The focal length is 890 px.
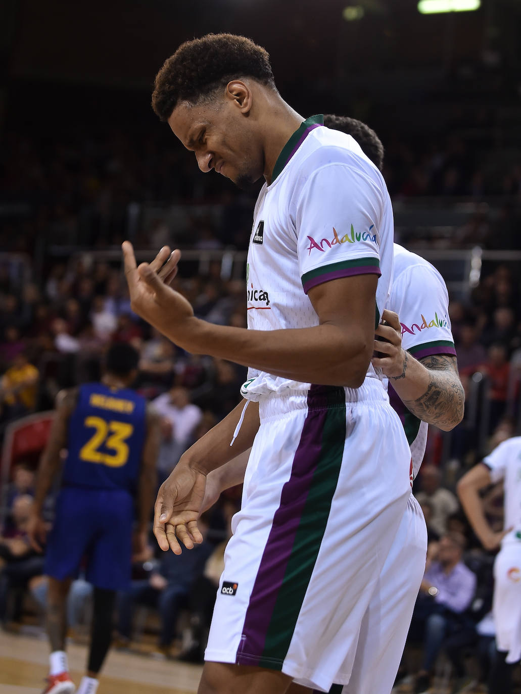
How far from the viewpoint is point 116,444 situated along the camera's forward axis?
624 cm

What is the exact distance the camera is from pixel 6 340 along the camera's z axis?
48.7 ft

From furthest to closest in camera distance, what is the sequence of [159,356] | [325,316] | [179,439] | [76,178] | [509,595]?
[76,178] > [159,356] > [179,439] > [509,595] > [325,316]

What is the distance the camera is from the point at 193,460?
2.64 metres

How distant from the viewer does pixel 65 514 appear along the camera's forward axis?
237 inches

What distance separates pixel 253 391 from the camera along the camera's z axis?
242 centimetres

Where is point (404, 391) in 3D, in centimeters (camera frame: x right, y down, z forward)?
(39, 12, 240)

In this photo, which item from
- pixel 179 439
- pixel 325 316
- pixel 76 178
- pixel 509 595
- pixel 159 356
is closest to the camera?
pixel 325 316

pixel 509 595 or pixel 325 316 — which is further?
pixel 509 595

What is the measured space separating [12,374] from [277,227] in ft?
37.7

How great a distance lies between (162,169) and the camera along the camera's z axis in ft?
69.3

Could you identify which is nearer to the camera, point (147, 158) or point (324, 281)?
point (324, 281)

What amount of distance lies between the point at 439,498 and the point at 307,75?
16994 millimetres

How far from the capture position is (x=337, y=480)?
2.20 meters

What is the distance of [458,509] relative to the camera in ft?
29.7

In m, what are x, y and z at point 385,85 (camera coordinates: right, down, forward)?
(3.21, -6.73, 22.92)

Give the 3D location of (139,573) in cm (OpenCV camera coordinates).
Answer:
(-131, 246, 968)

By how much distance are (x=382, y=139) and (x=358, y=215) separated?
63.1 ft

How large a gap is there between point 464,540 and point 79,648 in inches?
152

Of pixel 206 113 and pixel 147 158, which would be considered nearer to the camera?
pixel 206 113

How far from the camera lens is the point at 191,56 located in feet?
7.66

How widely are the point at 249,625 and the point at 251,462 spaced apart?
43cm

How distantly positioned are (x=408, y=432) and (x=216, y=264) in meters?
12.0
